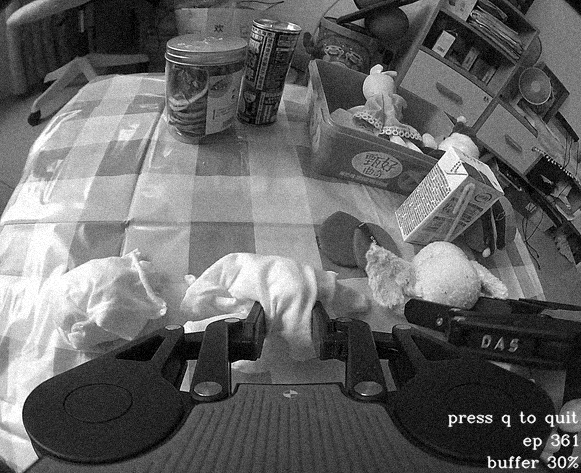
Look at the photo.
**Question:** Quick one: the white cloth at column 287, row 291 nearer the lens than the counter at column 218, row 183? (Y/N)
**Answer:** Y

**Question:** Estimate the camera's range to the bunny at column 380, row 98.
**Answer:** 29.4 cm

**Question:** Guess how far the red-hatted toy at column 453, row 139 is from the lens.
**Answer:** 28.7 cm

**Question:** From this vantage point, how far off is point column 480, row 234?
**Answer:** 26.1 cm

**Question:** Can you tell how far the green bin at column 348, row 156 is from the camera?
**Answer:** 26.1 cm

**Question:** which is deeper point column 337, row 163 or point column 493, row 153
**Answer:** point column 493, row 153

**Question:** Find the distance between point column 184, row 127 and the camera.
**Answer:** 25.3 cm

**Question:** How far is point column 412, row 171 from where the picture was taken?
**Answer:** 27.3 cm

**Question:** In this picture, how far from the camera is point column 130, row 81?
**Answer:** 31.0 cm

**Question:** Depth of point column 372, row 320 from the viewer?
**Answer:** 21.0 cm

